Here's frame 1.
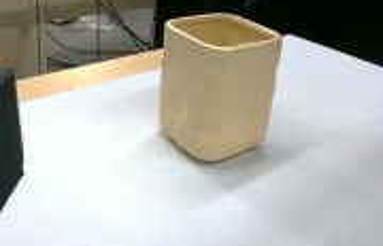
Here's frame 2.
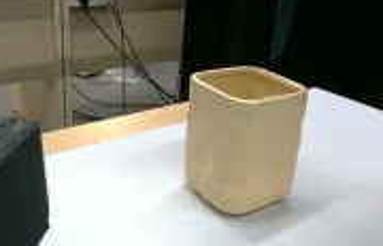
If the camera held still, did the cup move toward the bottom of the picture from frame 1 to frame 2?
Yes
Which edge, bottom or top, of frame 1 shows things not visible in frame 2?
Bottom
